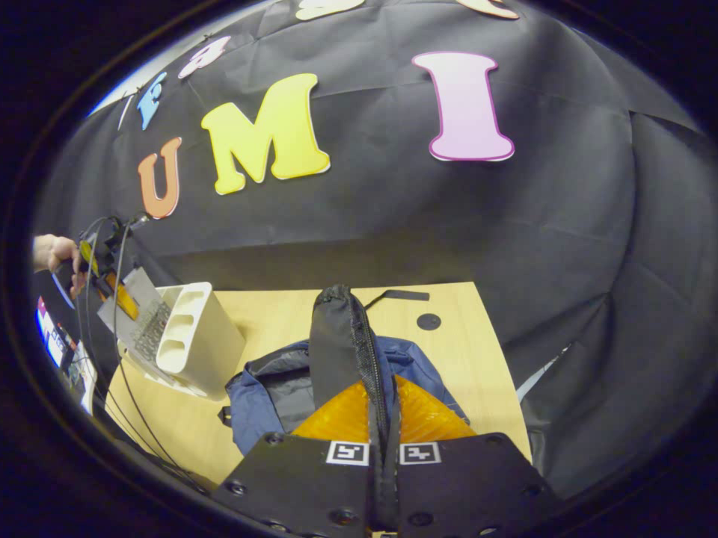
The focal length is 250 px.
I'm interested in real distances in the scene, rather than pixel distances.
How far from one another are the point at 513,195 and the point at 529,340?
0.537 m

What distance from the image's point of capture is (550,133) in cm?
31.2

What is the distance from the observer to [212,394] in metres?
0.382

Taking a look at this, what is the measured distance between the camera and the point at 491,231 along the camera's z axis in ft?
1.648

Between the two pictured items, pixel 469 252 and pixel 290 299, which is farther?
pixel 290 299

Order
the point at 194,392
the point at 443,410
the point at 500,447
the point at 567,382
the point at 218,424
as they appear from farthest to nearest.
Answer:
the point at 567,382
the point at 194,392
the point at 218,424
the point at 443,410
the point at 500,447

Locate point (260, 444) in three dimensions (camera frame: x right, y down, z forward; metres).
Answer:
(-0.037, 0.067, 0.059)

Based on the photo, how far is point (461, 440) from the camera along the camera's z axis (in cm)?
6.0

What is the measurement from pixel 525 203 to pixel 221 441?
2.807ft

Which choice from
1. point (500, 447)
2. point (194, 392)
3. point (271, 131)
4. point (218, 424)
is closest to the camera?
point (500, 447)

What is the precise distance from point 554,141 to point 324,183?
1.695ft

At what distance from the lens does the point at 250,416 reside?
0.339 m

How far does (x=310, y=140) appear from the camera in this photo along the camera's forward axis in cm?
47.8

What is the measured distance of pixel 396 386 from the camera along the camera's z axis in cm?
12.0

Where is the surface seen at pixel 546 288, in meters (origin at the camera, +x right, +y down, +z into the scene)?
(0.496, 0.044, 0.519)

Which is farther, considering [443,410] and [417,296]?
[417,296]

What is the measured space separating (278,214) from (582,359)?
1.067 meters

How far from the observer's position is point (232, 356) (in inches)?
19.55

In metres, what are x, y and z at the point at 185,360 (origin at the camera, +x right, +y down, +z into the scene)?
(-0.324, 0.176, 0.338)

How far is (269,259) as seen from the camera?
2.258ft

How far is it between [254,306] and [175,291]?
0.267 metres

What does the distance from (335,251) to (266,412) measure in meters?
0.450

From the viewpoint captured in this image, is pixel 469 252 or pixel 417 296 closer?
pixel 469 252
